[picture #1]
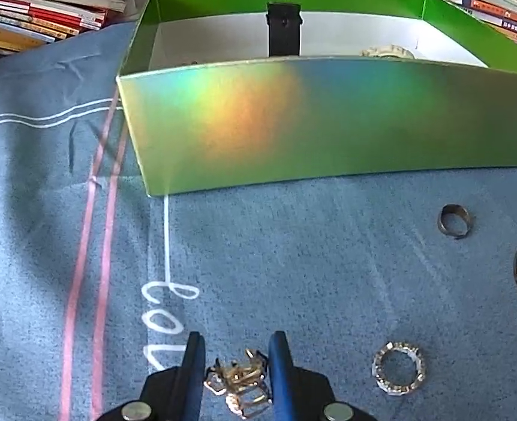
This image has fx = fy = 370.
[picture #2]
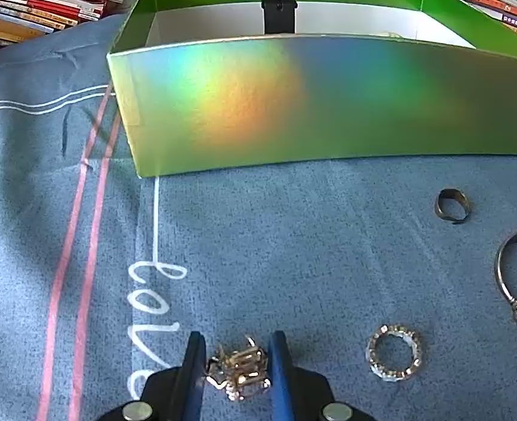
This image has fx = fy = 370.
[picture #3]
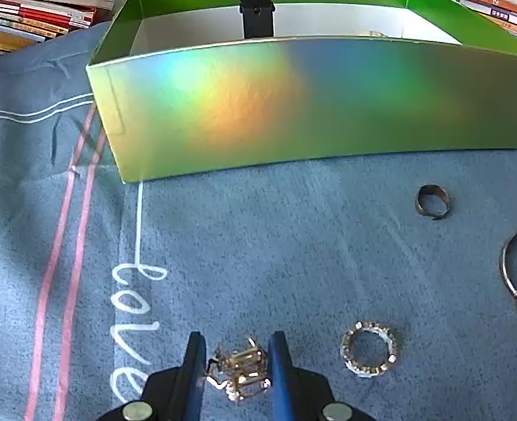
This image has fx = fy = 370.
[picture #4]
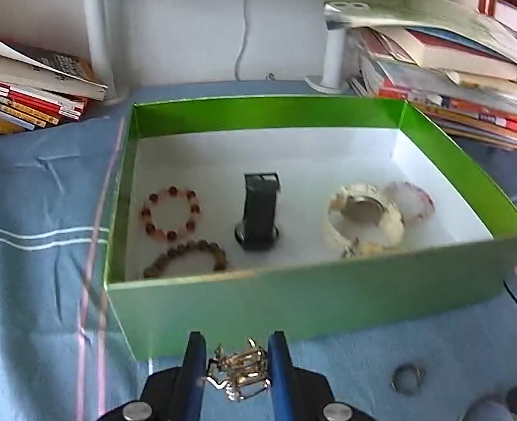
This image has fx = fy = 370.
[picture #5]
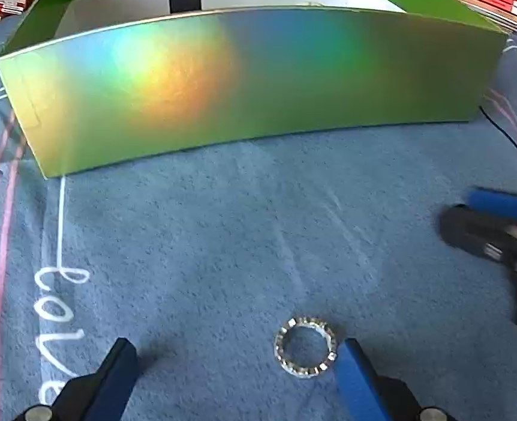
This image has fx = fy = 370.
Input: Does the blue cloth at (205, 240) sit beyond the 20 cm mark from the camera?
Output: no
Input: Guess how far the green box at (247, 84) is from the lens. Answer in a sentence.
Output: The camera is separated from the green box at (247, 84) by 16.5 cm.
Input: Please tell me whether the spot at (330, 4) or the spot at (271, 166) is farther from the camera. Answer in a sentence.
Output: Depth comparison of the spot at (330, 4) and the spot at (271, 166): the farther is the spot at (330, 4).
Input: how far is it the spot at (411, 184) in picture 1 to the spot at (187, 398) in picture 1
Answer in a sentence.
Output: A straight line from the spot at (411, 184) in picture 1 to the spot at (187, 398) in picture 1 would be 17.7 cm long.
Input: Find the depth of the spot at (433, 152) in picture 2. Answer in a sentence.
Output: Measured from the camera, the spot at (433, 152) in picture 2 is 20.7 cm away.
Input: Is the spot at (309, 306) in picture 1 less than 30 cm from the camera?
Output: yes
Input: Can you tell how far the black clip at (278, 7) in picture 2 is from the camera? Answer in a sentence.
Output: From the lens, the black clip at (278, 7) in picture 2 is about 19.8 cm away.
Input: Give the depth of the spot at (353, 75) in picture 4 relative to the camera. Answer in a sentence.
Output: The distance between the lens and the spot at (353, 75) in picture 4 is 58.3 cm.
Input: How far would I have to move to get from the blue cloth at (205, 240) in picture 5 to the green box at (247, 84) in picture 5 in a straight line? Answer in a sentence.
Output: As the crow flies, the blue cloth at (205, 240) in picture 5 to the green box at (247, 84) in picture 5 is 7.4 cm.
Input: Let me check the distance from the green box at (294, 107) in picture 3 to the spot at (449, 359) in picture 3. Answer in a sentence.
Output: From the green box at (294, 107) in picture 3 to the spot at (449, 359) in picture 3 it is 13.5 cm.
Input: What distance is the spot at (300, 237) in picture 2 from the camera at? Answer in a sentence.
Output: The z-distance from the camera to the spot at (300, 237) in picture 2 is 16.7 cm.
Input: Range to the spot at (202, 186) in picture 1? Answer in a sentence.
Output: Relative to the camera, the spot at (202, 186) in picture 1 sits at a depth of 19.7 cm.
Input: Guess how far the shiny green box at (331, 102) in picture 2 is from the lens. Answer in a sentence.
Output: Relative to the camera, the shiny green box at (331, 102) in picture 2 sits at a depth of 17.4 cm.
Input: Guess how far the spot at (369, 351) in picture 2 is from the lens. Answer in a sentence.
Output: Relative to the camera, the spot at (369, 351) in picture 2 sits at a depth of 12.6 cm.
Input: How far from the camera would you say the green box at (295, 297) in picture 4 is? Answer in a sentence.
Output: Relative to the camera, the green box at (295, 297) in picture 4 sits at a depth of 18.6 cm.
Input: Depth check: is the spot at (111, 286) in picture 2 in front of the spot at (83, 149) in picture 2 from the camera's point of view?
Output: yes
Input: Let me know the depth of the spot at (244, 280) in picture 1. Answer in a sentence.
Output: The spot at (244, 280) in picture 1 sits 16.2 cm from the camera.
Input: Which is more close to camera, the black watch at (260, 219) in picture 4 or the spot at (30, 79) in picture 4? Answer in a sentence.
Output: In the comparison between the black watch at (260, 219) in picture 4 and the spot at (30, 79) in picture 4, the closer to the camera is the black watch at (260, 219) in picture 4.
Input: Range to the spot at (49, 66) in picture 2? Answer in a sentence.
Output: The spot at (49, 66) in picture 2 has a depth from the camera of 32.5 cm.
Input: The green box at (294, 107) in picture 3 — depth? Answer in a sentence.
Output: The green box at (294, 107) in picture 3 is at a depth of 17.9 cm.
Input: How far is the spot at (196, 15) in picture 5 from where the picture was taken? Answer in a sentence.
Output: The distance between the lens and the spot at (196, 15) in picture 5 is 13.2 cm.
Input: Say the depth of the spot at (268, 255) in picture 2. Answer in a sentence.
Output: Measured from the camera, the spot at (268, 255) in picture 2 is 16.1 cm away.
